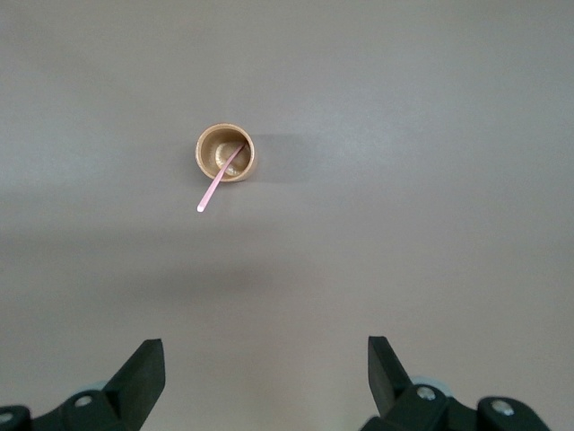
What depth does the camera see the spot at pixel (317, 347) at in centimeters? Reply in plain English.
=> Seen from the camera, the spot at pixel (317, 347) lies at a depth of 64.4 cm.
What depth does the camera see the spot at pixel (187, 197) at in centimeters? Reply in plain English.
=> Seen from the camera, the spot at pixel (187, 197) lies at a depth of 61.1 cm.
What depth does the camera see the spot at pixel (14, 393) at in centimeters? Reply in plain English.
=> Seen from the camera, the spot at pixel (14, 393) lies at a depth of 65.9 cm.
